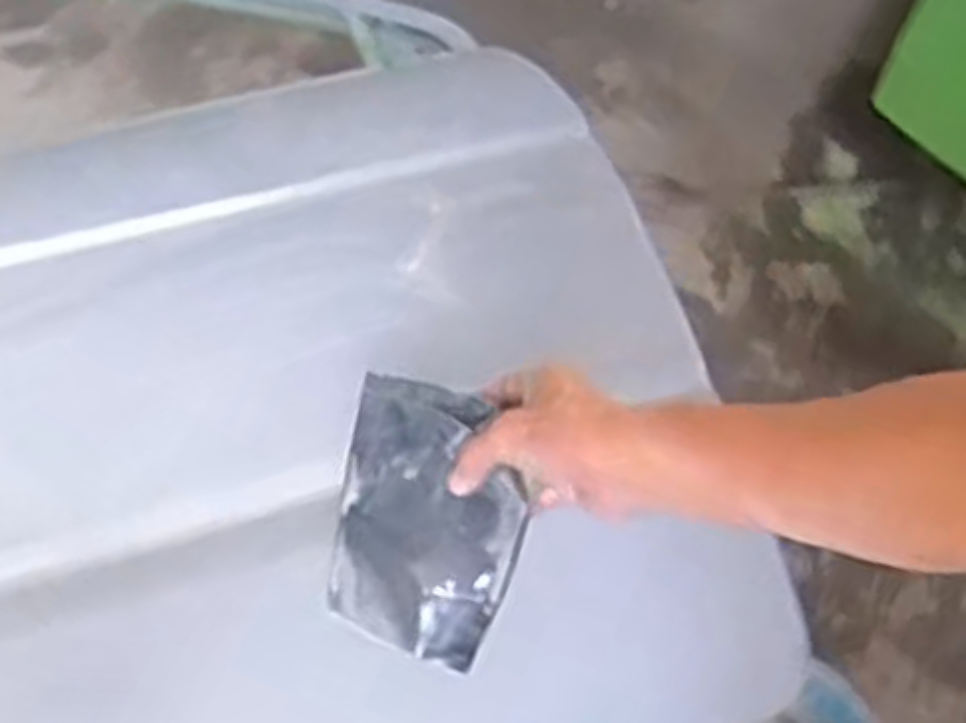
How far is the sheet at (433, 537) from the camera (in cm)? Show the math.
Edges: (463, 392), (406, 653)
True size ≈ 15.5 cm
Size in the image = √((463 - 406)² + (653 - 392)²) = 267 px
Focal length ≈ 1280 px
Depth = focal length × true size / size in the image = 1280 × 15.5 / 267 = 74.3 cm
